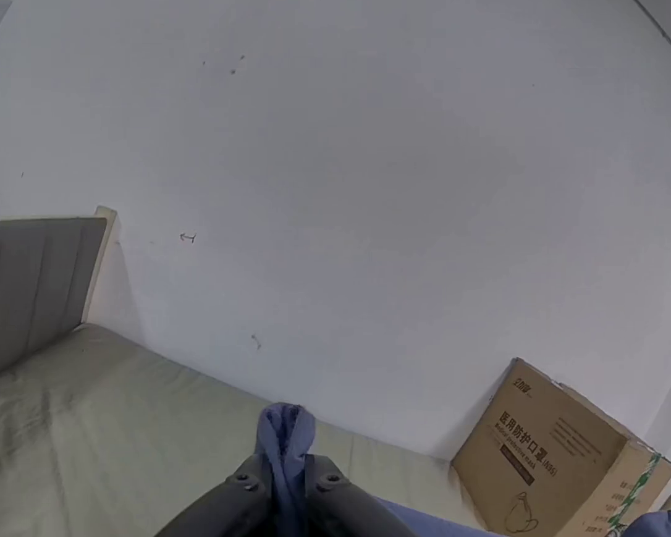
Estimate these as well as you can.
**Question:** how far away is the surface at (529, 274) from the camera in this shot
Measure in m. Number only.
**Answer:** 1.186

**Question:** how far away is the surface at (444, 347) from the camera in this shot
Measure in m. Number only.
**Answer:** 1.183

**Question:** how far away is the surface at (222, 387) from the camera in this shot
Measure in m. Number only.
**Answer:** 1.028

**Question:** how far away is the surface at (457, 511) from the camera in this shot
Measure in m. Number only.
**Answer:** 0.898

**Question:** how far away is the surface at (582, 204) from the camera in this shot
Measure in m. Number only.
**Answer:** 1.176

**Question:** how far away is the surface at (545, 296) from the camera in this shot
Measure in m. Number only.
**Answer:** 1.209

